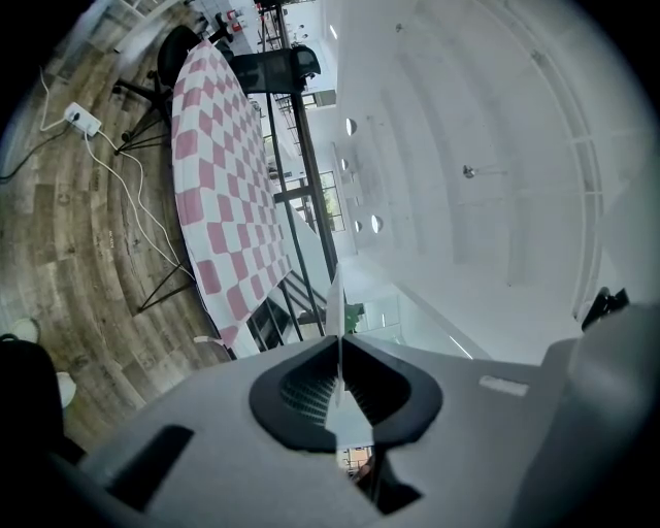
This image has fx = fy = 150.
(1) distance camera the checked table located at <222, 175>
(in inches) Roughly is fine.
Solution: 17
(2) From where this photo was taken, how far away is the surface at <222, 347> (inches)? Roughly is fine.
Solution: 44
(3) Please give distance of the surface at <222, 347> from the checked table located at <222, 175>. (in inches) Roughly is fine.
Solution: 55
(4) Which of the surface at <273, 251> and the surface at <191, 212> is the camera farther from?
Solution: surface at <273, 251>
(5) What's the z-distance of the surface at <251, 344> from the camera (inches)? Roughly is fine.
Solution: 55
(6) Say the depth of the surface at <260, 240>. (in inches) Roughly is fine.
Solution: 26
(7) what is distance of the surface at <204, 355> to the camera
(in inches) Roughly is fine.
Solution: 35
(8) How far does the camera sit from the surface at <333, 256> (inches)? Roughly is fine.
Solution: 43
